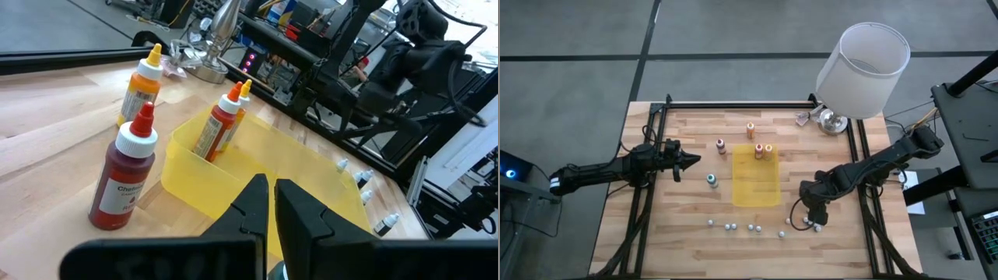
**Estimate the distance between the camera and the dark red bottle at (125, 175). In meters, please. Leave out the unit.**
0.193

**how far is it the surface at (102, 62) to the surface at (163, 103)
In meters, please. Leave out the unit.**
0.132

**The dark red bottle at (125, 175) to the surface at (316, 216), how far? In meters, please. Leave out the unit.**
0.169

